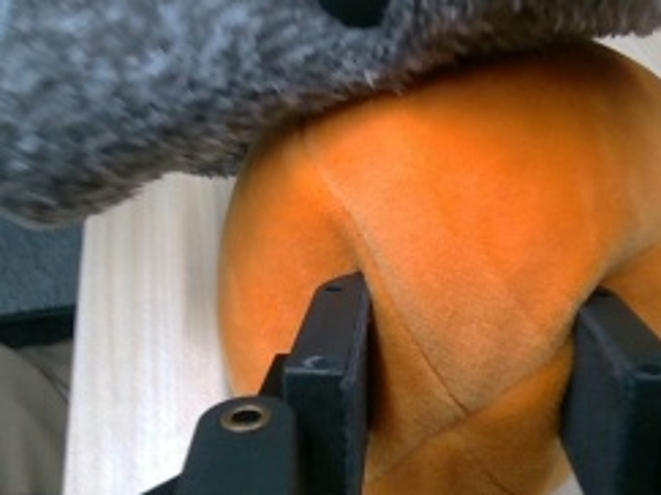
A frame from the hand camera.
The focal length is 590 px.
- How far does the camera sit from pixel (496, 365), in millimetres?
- 82 millimetres
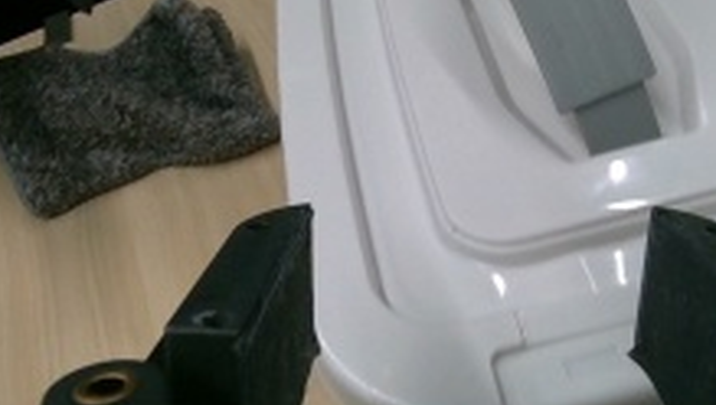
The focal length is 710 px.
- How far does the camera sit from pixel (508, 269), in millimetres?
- 164 millimetres
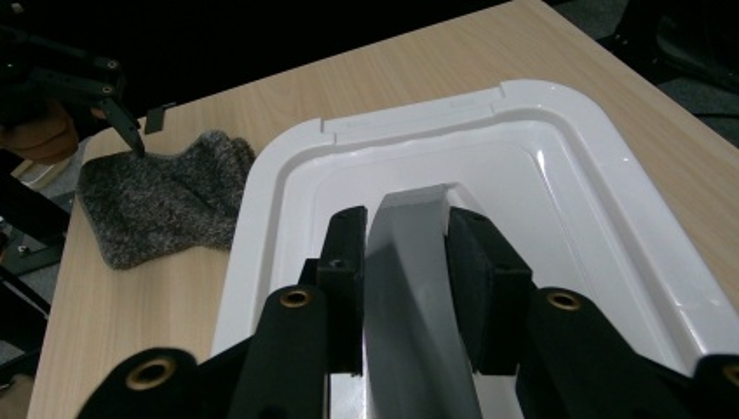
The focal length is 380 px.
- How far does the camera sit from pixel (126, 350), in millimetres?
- 294 millimetres
